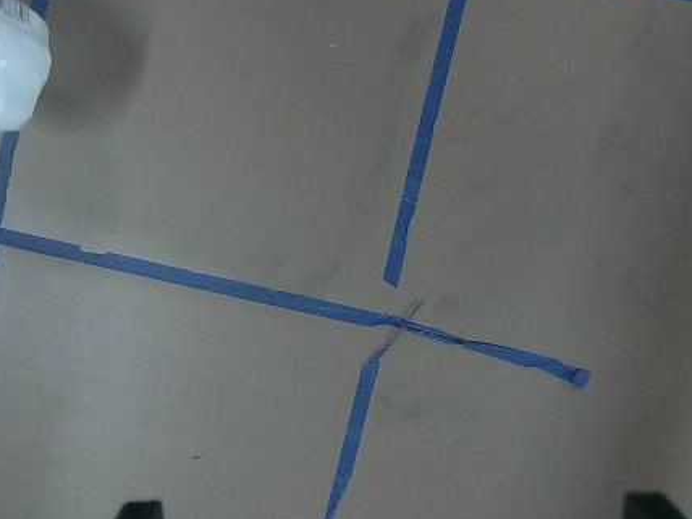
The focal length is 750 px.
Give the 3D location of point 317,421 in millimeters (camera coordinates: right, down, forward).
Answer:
(-18, 101, 471)

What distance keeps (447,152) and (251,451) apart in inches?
8.73

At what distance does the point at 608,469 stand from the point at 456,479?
0.10 metres

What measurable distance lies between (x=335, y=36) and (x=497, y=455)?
279 mm

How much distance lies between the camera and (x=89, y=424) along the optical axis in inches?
18.26

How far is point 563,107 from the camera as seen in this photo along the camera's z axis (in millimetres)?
460

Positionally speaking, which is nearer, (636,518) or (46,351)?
(636,518)

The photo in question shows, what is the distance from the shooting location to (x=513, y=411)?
1.564ft

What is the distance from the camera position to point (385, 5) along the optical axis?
449 millimetres

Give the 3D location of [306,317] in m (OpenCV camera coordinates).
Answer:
(-0.025, 0.036, 0.465)

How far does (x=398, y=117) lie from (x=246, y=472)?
0.24 metres

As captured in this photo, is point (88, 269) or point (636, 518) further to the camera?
point (88, 269)

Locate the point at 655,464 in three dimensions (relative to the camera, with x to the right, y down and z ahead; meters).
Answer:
(0.197, 0.131, 0.485)

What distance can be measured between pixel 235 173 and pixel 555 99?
201 mm

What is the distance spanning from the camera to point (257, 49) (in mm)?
448

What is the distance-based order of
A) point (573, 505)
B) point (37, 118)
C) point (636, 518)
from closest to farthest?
1. point (636, 518)
2. point (37, 118)
3. point (573, 505)

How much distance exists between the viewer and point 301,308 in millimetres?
464

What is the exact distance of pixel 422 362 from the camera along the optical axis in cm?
47.1

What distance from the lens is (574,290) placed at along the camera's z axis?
47.1 centimetres

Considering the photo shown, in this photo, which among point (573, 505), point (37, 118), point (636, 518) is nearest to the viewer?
point (636, 518)

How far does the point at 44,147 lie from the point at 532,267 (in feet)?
1.01

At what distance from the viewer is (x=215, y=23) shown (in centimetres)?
44.5
